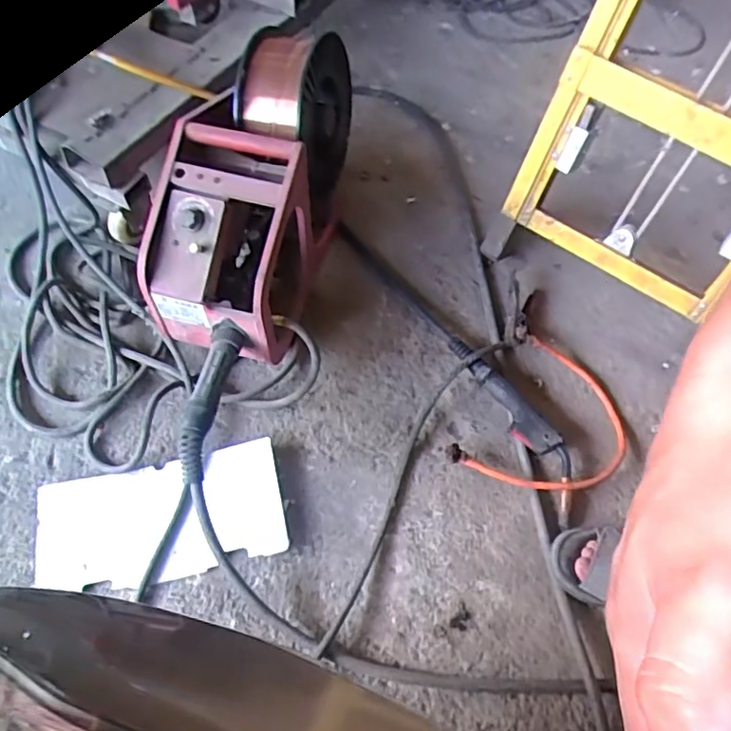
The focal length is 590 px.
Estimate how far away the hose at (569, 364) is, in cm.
94.3
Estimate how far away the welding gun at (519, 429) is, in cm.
95.1
